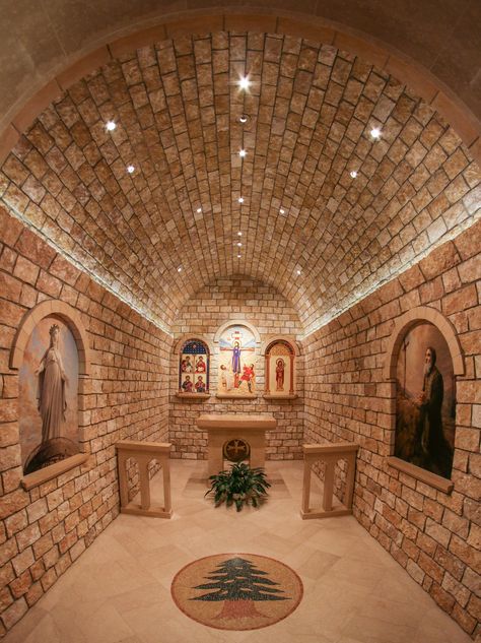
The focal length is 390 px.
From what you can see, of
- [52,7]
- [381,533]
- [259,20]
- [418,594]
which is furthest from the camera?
[381,533]

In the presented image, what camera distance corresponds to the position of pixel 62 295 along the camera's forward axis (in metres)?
4.90

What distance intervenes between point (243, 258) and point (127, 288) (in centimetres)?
463

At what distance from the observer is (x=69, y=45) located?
2271mm

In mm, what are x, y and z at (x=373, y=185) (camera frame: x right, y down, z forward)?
(1795, -1829, 5230)

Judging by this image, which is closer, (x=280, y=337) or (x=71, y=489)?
(x=71, y=489)

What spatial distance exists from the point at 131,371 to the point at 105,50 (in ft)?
21.0

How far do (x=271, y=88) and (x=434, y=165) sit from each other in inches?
89.7

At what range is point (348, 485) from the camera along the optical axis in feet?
22.8

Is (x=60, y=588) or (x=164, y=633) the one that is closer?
(x=164, y=633)

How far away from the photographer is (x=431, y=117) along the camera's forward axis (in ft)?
12.5

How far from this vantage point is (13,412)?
12.4 ft

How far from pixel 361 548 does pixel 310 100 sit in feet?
20.1

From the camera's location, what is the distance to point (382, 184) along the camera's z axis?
200 inches

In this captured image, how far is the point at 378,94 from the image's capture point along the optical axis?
13.8 feet

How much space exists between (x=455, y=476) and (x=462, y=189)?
9.52 feet

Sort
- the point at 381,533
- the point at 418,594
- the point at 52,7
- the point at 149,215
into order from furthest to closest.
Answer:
the point at 149,215 → the point at 381,533 → the point at 418,594 → the point at 52,7

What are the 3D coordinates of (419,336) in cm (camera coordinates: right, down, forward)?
(228, 19, 495)

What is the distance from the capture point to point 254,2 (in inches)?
92.1

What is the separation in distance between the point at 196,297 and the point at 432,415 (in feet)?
30.8

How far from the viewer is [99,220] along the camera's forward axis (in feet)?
18.4

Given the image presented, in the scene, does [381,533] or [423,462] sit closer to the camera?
[423,462]

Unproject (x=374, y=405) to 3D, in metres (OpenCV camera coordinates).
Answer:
(2.16, 1.35, 6.23)
